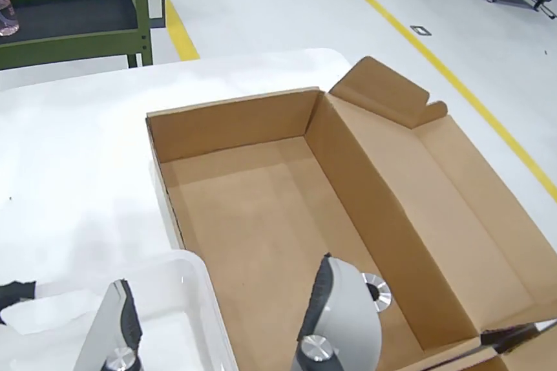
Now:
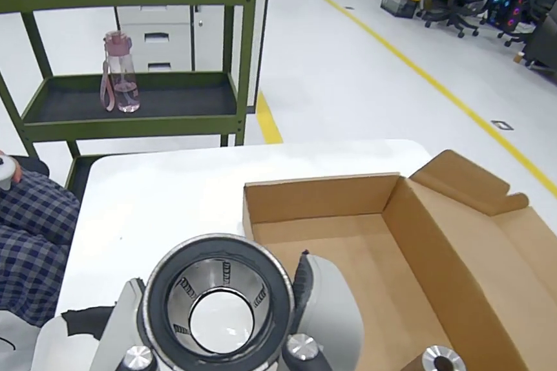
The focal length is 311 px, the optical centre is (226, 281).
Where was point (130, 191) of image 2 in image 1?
[12, 137]
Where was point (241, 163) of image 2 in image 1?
[147, 88]
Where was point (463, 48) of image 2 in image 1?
out of view
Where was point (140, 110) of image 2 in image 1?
[21, 32]
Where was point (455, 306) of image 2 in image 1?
[380, 228]
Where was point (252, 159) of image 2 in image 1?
[158, 82]
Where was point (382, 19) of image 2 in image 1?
out of view
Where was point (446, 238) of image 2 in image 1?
[369, 157]
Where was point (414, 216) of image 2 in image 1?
[336, 137]
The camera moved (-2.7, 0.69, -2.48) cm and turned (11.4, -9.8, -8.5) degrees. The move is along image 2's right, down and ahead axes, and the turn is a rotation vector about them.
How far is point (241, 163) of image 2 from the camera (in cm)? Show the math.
In image 1: (147, 88)
Lens distortion: too large to triangulate
Estimated depth ≈ 52.0 cm
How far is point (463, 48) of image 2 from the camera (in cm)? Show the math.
In image 1: out of view, so can't triangulate
Estimated depth ≈ 261.6 cm
